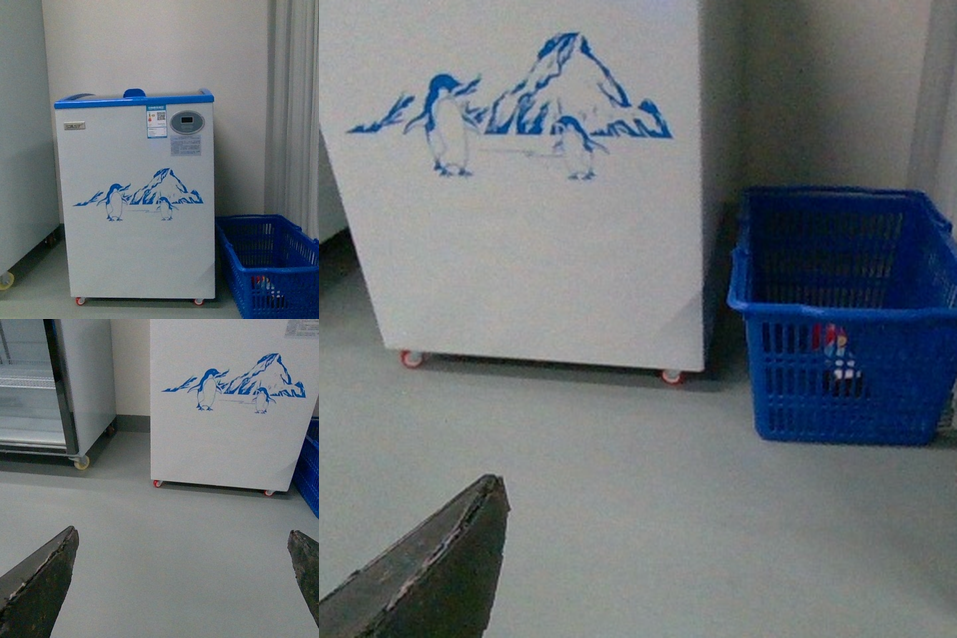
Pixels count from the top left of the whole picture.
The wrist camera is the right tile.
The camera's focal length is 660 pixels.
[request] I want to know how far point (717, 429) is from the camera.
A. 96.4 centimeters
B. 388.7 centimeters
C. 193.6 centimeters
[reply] A. 96.4 centimeters
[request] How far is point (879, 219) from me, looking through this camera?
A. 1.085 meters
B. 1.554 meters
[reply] A. 1.085 meters
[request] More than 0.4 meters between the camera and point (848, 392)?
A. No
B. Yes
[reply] B. Yes
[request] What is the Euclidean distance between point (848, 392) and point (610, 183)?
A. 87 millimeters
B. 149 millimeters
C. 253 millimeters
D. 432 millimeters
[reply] D. 432 millimeters
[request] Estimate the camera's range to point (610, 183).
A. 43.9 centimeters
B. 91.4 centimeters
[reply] B. 91.4 centimeters
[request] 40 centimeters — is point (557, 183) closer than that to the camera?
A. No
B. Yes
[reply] A. No
